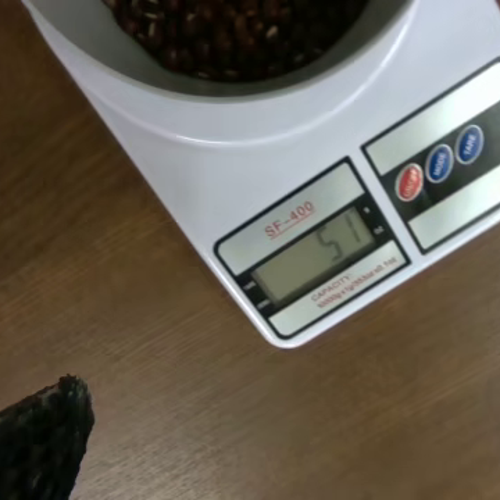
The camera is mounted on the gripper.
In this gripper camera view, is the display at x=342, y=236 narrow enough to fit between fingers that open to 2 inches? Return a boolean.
true

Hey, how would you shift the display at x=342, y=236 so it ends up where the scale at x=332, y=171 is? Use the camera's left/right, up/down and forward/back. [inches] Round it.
0 to the left, 1 up and 0 back

